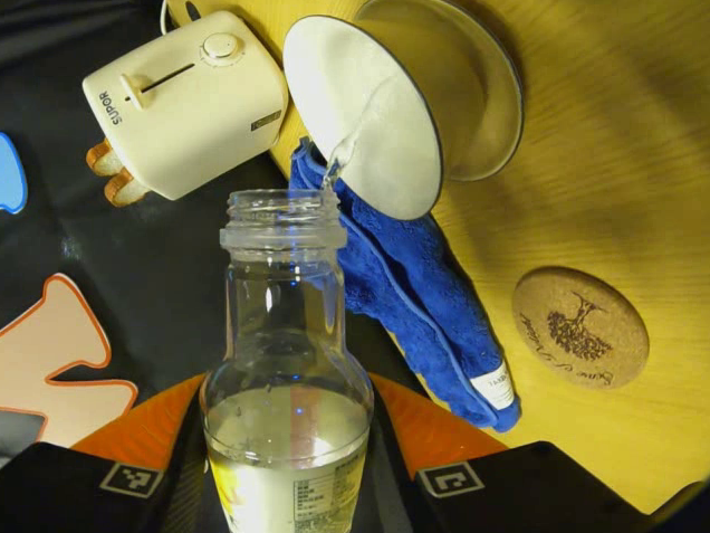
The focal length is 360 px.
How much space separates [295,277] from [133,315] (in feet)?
1.442

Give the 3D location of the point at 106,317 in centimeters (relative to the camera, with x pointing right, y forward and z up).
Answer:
(-34.2, 41.0, -9.2)

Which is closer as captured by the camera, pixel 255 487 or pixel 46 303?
pixel 255 487

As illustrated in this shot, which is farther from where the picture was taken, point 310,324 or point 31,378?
point 31,378

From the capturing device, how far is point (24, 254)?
1.192 feet

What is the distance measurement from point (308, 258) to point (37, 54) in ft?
1.895

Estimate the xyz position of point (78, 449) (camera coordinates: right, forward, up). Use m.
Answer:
(-0.071, 0.064, -0.061)

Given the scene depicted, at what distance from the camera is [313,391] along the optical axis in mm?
97

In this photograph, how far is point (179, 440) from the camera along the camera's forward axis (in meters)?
0.082

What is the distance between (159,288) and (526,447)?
47.4cm

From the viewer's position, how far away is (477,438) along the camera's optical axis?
0.091m

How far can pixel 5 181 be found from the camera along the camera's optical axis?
0.324 meters

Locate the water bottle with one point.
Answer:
[287, 384]

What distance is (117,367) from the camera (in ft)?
1.344

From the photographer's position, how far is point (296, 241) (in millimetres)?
94

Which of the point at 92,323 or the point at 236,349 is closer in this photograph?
the point at 236,349

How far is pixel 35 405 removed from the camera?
344 mm

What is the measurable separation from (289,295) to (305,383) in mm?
30

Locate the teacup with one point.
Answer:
[396,105]
